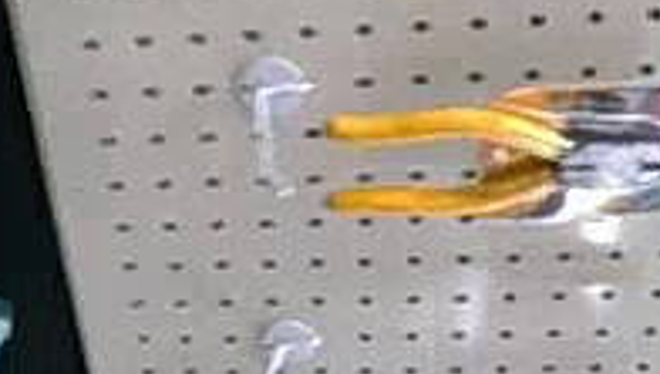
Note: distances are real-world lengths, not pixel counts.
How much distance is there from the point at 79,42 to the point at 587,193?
261 mm

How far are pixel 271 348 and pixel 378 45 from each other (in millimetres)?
213

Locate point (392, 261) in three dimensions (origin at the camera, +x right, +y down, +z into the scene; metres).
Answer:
(0.036, 0.044, 0.452)

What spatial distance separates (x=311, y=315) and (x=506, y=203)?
7.07 inches

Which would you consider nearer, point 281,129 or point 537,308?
point 281,129

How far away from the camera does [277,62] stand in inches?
15.04

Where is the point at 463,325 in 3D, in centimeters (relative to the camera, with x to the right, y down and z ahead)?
(8.1, 8.6, 47.9)

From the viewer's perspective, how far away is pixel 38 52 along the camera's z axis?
0.38 meters

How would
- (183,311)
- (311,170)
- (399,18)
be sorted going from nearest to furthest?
(399,18) < (311,170) < (183,311)

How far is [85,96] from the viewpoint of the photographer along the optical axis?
390mm

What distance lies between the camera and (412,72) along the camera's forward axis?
15.48 inches

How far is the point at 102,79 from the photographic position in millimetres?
386

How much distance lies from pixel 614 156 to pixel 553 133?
0.095ft

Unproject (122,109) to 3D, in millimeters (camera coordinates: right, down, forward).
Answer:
(-116, -43, 395)

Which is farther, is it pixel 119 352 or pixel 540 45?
pixel 119 352

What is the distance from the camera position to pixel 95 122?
0.40 metres

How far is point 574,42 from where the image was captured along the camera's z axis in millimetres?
389

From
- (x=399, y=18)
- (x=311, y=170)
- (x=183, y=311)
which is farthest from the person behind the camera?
(x=183, y=311)

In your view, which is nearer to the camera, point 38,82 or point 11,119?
point 38,82

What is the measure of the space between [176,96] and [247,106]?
0.04m

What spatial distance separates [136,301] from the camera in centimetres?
46.5

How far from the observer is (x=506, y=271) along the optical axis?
45.9cm

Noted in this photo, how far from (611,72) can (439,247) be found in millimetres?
136
